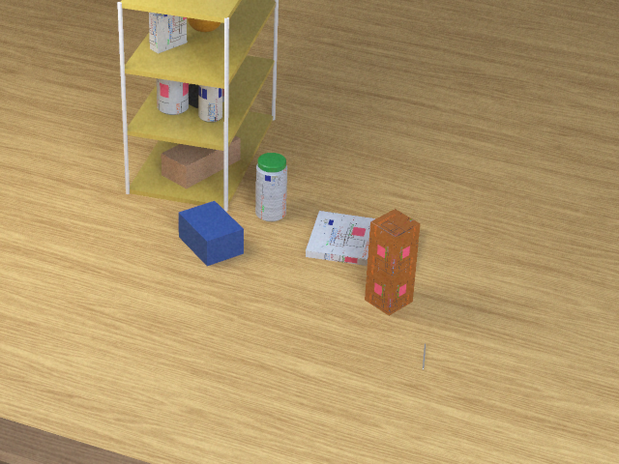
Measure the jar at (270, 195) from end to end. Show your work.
Actual span ≈ 15.3 cm
Edge pixels: (270, 221), (272, 153)
Span in the image = √((272 - 270)² + (221 - 153)²) = 68 px
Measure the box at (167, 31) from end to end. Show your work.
Actual span ≈ 8.0 cm
Edge pixels: (167, 14), (167, 49)
Span in the image = 49 - 14 = 35 px
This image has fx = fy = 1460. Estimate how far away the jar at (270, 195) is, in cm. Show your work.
Depth = focal length × actual span / span in the image = 1460 × 15.3 / 68 = 328.5 cm
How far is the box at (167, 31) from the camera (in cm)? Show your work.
Depth = focal length × actual span / span in the image = 1460 × 8.0 / 35 = 333.7 cm
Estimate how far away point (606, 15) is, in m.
4.16
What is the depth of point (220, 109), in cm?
326.9
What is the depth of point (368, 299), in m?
3.03
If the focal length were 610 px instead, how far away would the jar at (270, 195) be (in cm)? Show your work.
Depth = focal length × actual span / span in the image = 610 × 15.3 / 68 = 137.2 cm
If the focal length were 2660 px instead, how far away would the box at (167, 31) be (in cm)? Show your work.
Depth = focal length × actual span / span in the image = 2660 × 8.0 / 35 = 608.0 cm
